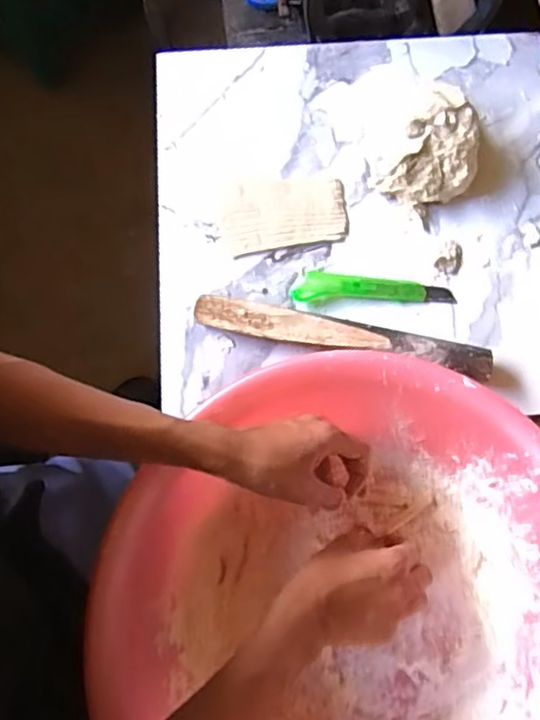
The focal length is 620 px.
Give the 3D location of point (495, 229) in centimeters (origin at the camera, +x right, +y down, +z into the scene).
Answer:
(25.8, -15.1, 69.1)

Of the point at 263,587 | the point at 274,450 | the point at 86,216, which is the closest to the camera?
the point at 274,450

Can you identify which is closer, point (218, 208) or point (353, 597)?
point (353, 597)

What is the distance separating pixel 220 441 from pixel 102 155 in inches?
62.00

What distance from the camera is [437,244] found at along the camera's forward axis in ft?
2.238

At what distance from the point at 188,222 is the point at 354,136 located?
22.2 centimetres

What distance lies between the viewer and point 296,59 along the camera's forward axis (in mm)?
758

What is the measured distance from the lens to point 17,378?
43.8 centimetres

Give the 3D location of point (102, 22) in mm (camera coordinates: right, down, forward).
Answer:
(-435, -883, 1586)

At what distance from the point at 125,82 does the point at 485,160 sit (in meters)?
1.292

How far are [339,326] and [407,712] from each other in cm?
35.7

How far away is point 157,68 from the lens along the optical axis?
756 mm

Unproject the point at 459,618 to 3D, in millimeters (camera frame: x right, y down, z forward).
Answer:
(179, 240, 587)

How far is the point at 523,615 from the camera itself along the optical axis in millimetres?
568

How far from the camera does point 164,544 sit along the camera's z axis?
55.2cm

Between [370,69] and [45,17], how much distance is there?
1.220 meters

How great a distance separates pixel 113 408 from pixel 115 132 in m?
1.533

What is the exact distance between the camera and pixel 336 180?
70.5 cm

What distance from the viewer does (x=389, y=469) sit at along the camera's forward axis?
62.4 cm

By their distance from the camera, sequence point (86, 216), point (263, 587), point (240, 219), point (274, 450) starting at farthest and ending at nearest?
1. point (86, 216)
2. point (240, 219)
3. point (263, 587)
4. point (274, 450)

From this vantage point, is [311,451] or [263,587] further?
[263,587]

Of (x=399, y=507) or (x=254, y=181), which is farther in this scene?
(x=254, y=181)

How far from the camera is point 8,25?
1632mm
